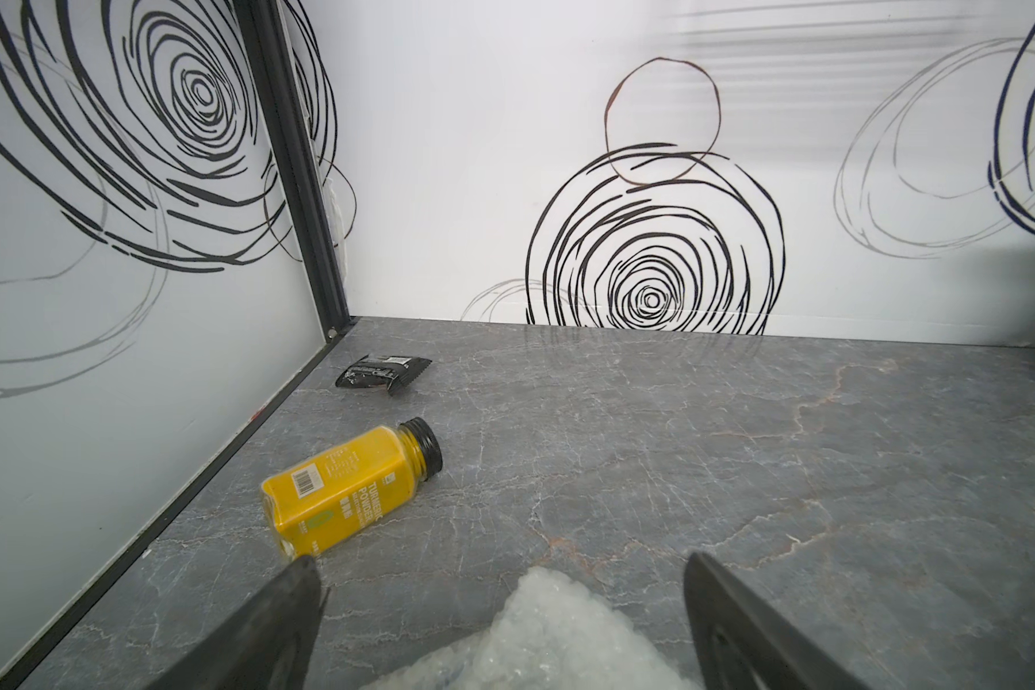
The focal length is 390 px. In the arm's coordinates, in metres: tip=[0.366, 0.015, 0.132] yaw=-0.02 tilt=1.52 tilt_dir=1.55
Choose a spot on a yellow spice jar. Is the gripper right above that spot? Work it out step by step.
Yellow spice jar: pixel (350, 487)
Spot straight below the gripper: below the picture
Error right in the picture ≈ -0.087 m
Error up in the picture ≈ 0.100 m
Picture right, in the arm's axes = (cos(yaw), sin(yaw)) = (cos(-0.02), sin(-0.02)) = (1.000, -0.020)
Picture up, in the arm's axes = (-sin(yaw), cos(yaw)) = (0.020, 1.000)
Move = error right × picture right + error up × picture up = -0.087 × (1.000, -0.020) + 0.100 × (0.020, 1.000) = (-0.085, 0.102) m
Goal = tip + move = (0.366, 0.015) + (-0.085, 0.102) = (0.281, 0.117) m
Length of the move = √((-0.085)² + 0.102²) = 0.133 m
Lined up (within 0.02 m)? 0.133 ≥ 0.02, so no
